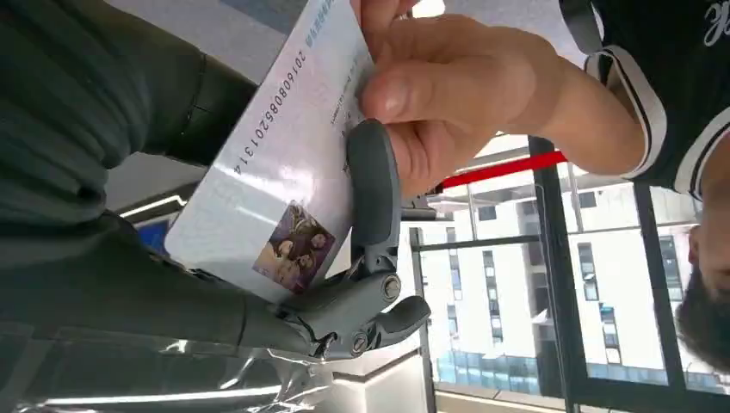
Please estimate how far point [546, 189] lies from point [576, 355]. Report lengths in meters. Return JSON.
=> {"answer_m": 1.386}
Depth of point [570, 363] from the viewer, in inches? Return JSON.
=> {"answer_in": 119.4}
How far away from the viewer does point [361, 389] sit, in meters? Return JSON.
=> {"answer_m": 3.155}
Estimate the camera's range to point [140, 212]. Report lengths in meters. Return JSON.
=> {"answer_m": 5.117}
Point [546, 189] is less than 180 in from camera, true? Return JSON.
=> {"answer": true}
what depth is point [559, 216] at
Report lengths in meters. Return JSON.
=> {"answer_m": 3.114}
